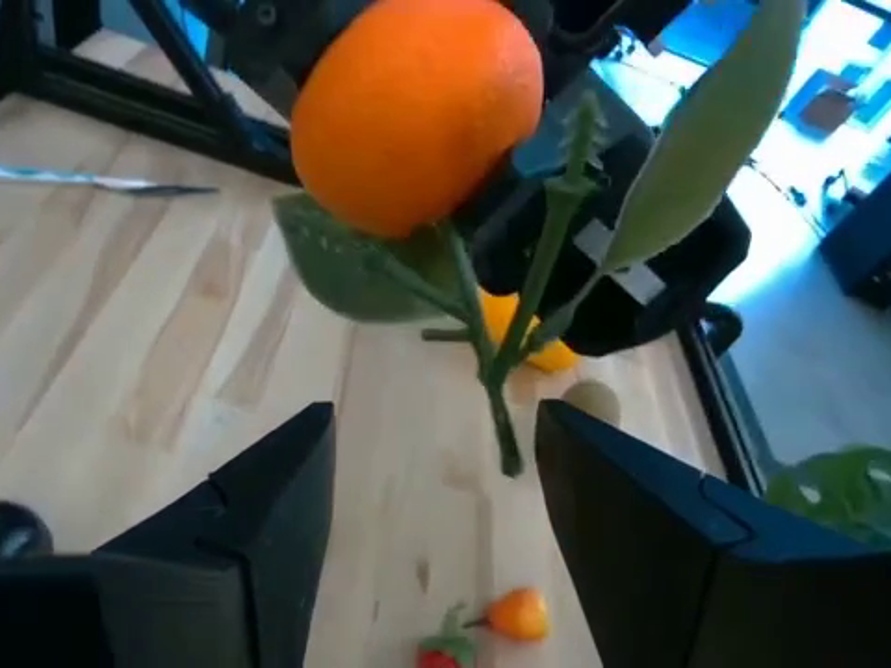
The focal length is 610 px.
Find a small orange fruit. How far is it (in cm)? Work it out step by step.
Location: (507, 613)
Edge pixels: (493, 600), (549, 628)
Span in the image = sqrt((549 - 493)^2 + (628 - 600)^2) = 63 px
Real span: about 3.6 cm
Distance from the camera = focal length * real span / span in the image = 610 * 3.6 / 63 = 34.9 cm
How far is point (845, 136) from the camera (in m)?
3.73
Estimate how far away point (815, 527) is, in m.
0.06
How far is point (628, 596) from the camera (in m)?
0.07
